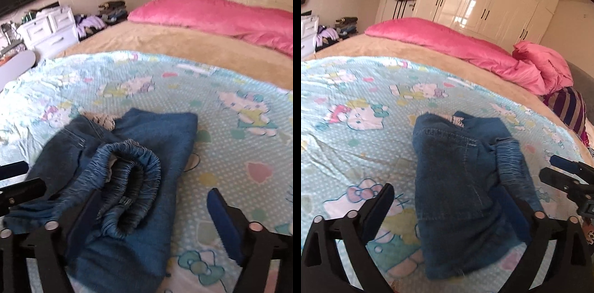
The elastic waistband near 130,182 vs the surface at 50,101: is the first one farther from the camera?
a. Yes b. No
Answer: b
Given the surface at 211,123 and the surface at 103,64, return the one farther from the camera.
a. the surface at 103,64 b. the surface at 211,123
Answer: a
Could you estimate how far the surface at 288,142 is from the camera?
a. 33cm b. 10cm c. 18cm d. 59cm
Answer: c
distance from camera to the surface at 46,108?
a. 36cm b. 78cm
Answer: a
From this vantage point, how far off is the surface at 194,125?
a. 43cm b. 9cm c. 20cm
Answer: c
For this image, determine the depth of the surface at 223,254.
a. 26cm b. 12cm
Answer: b
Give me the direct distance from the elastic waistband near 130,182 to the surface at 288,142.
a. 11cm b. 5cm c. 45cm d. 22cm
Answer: d
